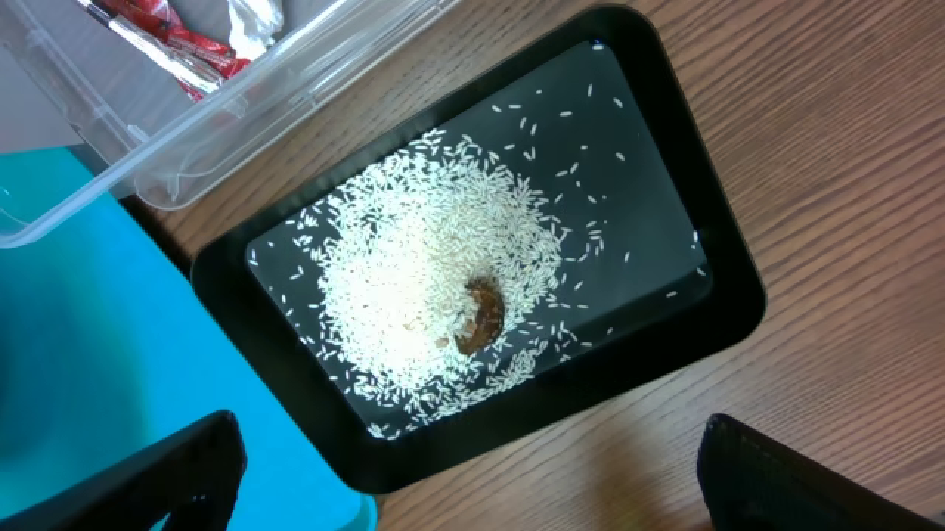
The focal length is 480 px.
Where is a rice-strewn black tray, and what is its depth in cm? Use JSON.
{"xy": [668, 301], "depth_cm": 29.3}
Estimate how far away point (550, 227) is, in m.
0.280
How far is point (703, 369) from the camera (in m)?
0.311
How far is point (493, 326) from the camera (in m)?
0.279
